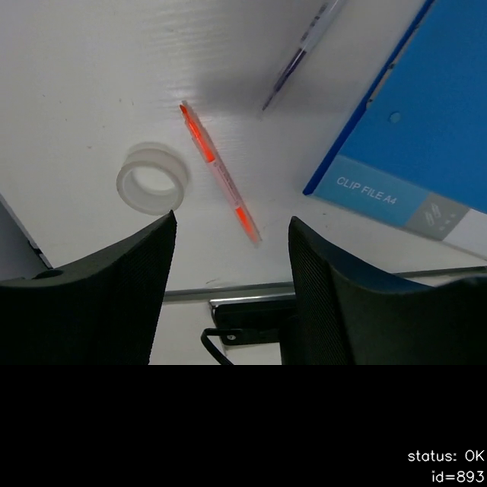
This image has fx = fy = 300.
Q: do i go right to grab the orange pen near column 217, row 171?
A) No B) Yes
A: A
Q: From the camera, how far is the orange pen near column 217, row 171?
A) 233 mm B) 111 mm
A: A
